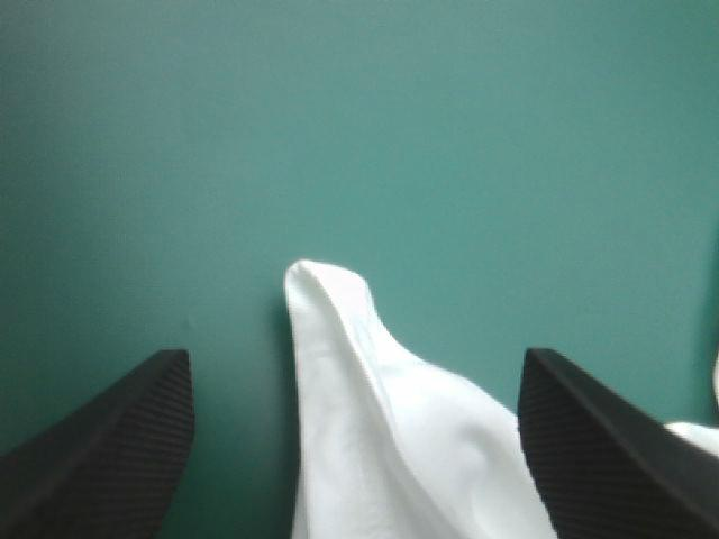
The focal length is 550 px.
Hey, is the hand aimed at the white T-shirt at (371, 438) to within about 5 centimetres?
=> yes
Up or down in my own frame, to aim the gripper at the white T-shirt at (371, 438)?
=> down
